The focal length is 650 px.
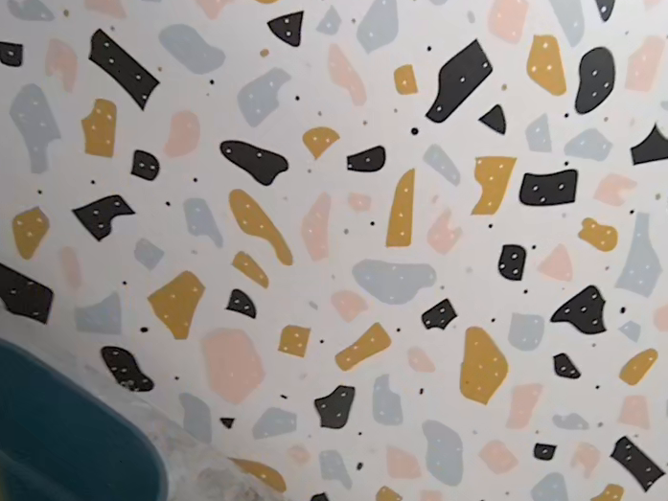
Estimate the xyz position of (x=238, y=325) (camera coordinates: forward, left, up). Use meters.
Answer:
(0.542, 0.074, -0.060)

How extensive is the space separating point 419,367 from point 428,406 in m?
0.034

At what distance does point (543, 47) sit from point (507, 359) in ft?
0.738

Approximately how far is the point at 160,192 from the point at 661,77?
0.379m

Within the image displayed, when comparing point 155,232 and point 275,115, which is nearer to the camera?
point 275,115

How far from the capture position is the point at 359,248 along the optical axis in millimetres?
510

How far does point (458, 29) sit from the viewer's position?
461 millimetres

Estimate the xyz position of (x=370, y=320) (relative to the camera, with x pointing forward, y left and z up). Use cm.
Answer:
(52.1, -3.3, -5.5)

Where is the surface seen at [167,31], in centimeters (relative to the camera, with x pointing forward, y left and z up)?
(49.6, 11.2, 14.2)

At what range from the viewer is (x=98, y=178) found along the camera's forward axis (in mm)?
531

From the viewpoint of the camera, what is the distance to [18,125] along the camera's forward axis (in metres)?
0.531

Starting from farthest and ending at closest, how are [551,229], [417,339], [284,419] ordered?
[284,419], [417,339], [551,229]

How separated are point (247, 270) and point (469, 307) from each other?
17.8cm

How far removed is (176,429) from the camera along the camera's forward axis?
537 mm

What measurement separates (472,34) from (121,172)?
0.279m

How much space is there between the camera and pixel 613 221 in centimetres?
47.0

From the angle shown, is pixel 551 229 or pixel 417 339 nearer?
pixel 551 229

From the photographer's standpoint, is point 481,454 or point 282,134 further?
point 481,454

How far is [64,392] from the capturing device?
0.414 m

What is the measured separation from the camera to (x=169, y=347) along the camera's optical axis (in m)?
0.556

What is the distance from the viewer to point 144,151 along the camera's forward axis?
52.0 centimetres

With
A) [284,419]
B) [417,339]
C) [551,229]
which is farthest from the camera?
[284,419]

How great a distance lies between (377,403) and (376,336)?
5.7 centimetres
